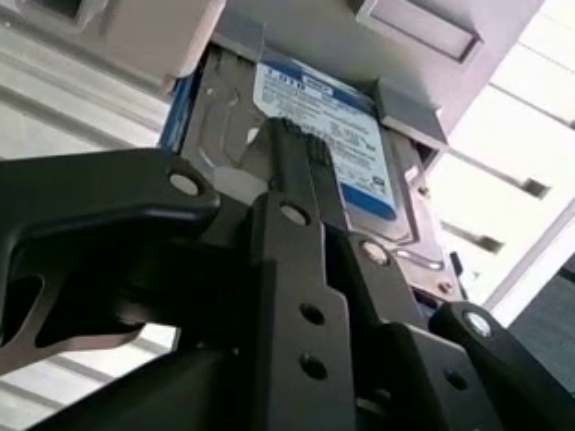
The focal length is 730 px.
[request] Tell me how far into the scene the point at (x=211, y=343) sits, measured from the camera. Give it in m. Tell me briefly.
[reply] The distance between the lens and the point at (x=211, y=343) is 0.107 m.
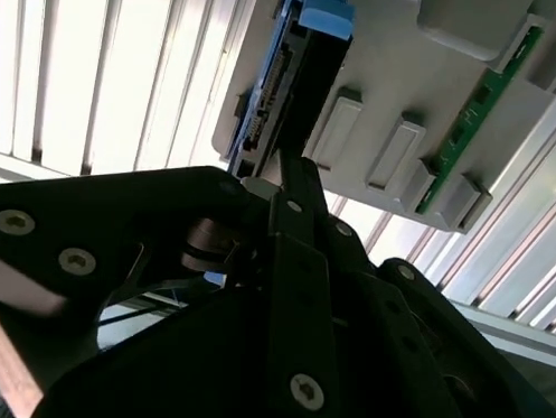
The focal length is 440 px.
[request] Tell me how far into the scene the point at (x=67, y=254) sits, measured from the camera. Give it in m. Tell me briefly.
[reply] The distance between the lens and the point at (x=67, y=254) is 0.073 m.
